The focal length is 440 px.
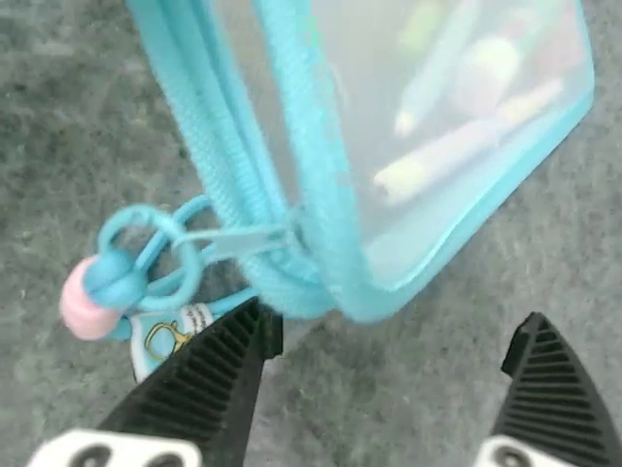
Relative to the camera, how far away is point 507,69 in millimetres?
195

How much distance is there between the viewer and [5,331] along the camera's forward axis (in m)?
0.14

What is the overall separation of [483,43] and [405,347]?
0.14 metres

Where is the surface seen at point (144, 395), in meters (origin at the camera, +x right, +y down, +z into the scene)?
(-0.033, 0.030, 0.083)

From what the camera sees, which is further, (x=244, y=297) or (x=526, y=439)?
(x=244, y=297)

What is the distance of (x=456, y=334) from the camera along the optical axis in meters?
0.20

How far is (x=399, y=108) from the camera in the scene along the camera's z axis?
0.18 meters

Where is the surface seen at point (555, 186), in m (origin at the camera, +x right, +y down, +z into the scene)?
(0.118, -0.024, 0.221)

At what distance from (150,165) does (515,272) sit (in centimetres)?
16.9

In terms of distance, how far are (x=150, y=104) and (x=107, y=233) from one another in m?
0.05

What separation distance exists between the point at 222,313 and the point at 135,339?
30 mm

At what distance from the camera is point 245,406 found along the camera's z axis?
0.10m

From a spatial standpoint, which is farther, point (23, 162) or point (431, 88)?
point (431, 88)

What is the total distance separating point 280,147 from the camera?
0.559 feet

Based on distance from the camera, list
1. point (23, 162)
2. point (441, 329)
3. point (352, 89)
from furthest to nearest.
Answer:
point (441, 329)
point (352, 89)
point (23, 162)

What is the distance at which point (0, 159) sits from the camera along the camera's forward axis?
142mm

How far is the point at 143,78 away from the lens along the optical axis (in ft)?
0.51

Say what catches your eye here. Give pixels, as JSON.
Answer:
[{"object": "pens", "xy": [466, 136]}]
